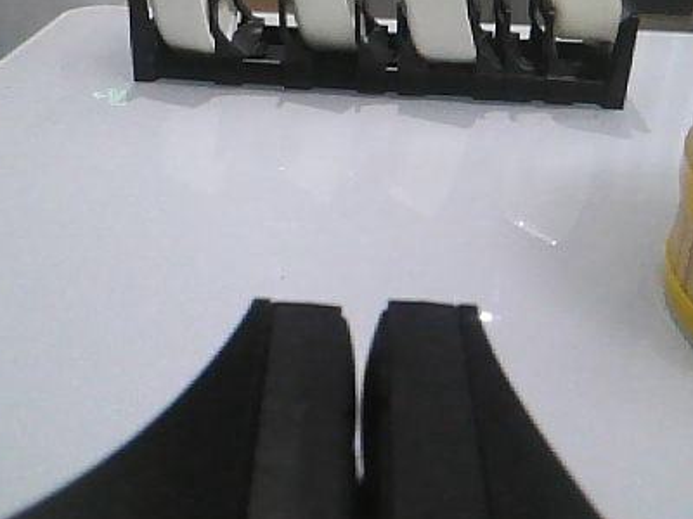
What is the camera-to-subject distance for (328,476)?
83 millimetres

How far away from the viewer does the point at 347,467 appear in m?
0.09

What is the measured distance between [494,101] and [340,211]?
230 millimetres

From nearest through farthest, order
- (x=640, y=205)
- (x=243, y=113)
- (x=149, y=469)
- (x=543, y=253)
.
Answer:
(x=149, y=469), (x=543, y=253), (x=640, y=205), (x=243, y=113)

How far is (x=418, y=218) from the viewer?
51.5 centimetres

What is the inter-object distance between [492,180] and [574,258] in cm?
10.0

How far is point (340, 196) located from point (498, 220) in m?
0.10

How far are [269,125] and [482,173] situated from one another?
167mm

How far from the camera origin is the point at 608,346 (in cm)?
41.3

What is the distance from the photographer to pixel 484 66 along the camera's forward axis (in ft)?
2.24

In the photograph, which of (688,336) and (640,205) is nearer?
(688,336)

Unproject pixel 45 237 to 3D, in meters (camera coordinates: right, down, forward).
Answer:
(-0.169, -0.013, 0.483)

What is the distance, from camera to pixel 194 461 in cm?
8.1

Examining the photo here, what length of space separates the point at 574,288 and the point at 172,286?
0.21 metres

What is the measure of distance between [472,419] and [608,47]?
0.64m

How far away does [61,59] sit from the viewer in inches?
28.98

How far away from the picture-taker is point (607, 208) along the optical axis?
0.53 metres

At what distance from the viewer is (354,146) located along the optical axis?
1.976ft

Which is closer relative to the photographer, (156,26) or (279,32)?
(156,26)

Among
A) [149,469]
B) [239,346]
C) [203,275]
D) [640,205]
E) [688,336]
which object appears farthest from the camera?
[640,205]

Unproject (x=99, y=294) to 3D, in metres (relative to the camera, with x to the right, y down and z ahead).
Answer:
(-0.125, 0.017, 0.438)

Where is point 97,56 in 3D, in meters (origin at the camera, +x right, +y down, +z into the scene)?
(-0.221, -0.181, 0.748)

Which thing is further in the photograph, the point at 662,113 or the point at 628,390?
the point at 662,113
